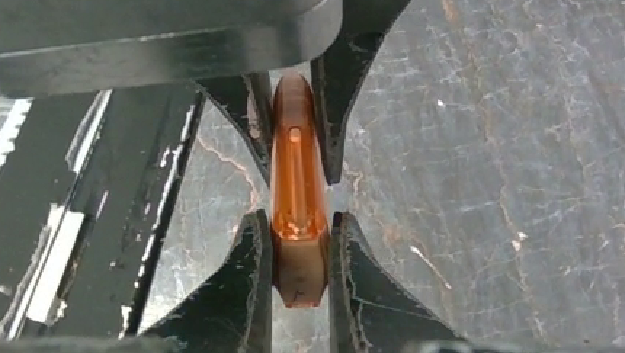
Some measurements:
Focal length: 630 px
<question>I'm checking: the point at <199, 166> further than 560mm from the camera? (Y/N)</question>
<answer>N</answer>
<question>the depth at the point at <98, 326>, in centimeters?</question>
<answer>Its depth is about 35.6cm.</answer>
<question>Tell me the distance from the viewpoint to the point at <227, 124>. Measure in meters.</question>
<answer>The depth is 0.424m.</answer>
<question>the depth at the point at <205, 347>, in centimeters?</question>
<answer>Maybe 7.4cm.</answer>
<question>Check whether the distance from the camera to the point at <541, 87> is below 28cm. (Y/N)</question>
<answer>N</answer>
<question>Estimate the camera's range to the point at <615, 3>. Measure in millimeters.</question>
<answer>The depth is 468mm.</answer>
